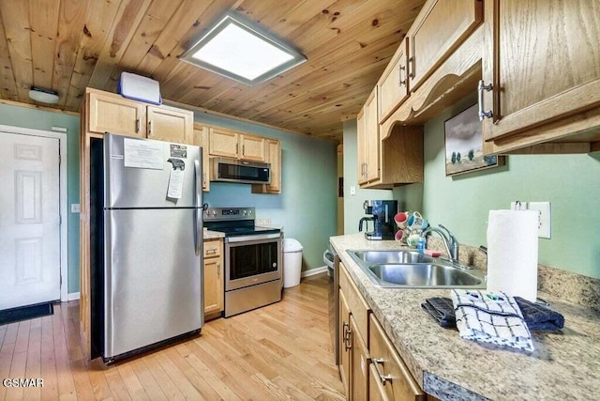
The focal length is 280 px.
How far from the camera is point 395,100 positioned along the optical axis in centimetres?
153

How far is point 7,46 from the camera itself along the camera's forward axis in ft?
6.16

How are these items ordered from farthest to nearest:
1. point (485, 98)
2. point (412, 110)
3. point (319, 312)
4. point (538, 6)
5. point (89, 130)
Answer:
point (319, 312), point (89, 130), point (412, 110), point (485, 98), point (538, 6)

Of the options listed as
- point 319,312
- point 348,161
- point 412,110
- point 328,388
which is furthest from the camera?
point 348,161

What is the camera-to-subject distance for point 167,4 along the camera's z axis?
1.51 meters

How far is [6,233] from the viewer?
2828mm

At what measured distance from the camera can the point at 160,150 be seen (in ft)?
6.88

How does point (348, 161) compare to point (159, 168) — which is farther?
point (348, 161)

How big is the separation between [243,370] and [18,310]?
2.69 metres

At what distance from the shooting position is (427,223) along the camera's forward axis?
5.82 feet

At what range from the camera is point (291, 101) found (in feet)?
9.85

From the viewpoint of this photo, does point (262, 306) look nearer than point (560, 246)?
No

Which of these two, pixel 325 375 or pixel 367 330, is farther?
pixel 325 375

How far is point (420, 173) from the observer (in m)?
2.00

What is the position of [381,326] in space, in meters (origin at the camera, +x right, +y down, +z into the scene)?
(0.25, 0.38, 0.85)

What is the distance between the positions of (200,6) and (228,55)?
45 centimetres

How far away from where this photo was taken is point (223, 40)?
1777 mm

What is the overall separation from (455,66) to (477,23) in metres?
0.15

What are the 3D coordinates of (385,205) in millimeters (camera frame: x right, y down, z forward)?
(724, 40, 2334)

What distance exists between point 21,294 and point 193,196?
2394 mm

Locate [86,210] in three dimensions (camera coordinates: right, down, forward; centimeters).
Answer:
(-159, 8, 207)

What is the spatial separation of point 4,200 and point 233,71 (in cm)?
275

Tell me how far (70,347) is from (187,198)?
1.44 m
